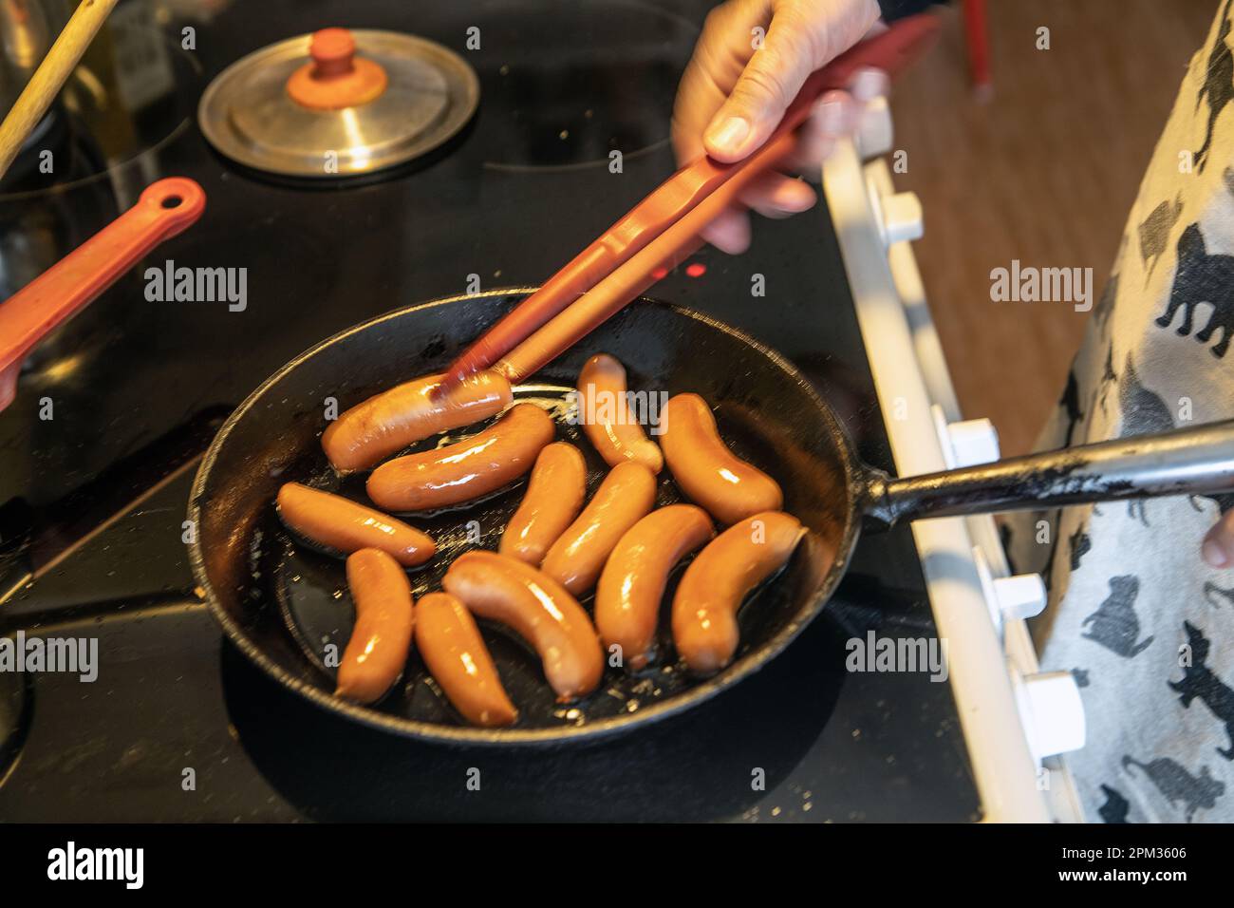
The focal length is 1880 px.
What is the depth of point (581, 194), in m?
1.00
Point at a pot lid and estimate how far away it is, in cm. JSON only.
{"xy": [338, 103], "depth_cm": 103.3}
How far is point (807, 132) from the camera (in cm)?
86.5
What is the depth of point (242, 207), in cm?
99.7
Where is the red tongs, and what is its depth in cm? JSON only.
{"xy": [664, 229], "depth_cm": 81.7}
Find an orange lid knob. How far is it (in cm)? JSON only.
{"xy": [336, 74], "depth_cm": 103.3}
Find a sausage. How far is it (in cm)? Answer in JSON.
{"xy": [464, 463], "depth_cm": 79.7}
